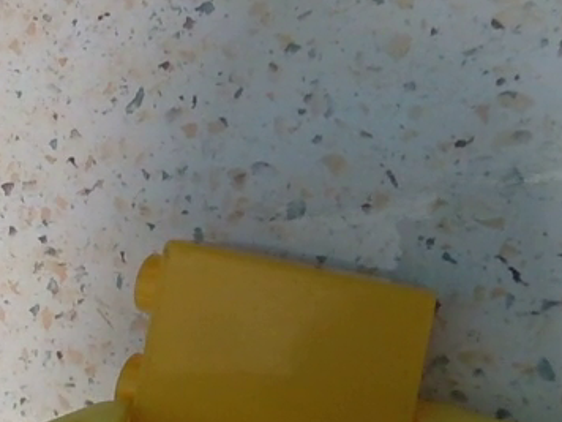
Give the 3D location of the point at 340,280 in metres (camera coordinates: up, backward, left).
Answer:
(-0.009, -0.085, -0.008)

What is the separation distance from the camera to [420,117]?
98 mm

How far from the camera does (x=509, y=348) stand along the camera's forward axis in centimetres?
9.2

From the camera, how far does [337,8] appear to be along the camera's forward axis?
104 millimetres

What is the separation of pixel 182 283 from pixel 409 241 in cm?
3.6

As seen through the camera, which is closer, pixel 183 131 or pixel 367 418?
pixel 367 418

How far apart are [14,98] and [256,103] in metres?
0.052

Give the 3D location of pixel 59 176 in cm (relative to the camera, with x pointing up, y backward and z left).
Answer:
(0.7, -11.8, 4.3)

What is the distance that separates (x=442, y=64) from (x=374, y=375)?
0.161 ft

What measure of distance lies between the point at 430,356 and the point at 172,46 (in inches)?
2.74

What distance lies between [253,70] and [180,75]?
0.014 meters

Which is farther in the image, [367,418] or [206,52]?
[206,52]

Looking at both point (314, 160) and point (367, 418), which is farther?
point (314, 160)

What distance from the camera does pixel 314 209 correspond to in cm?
10.2

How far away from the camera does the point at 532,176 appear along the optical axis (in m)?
0.093

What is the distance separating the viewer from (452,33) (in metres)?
0.098

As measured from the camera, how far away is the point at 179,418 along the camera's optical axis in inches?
3.40

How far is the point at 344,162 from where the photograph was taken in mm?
101

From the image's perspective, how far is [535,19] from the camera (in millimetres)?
94

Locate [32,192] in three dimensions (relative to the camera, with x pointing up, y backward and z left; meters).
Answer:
(0.004, -0.119, 0.049)

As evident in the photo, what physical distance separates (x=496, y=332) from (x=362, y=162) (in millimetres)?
33
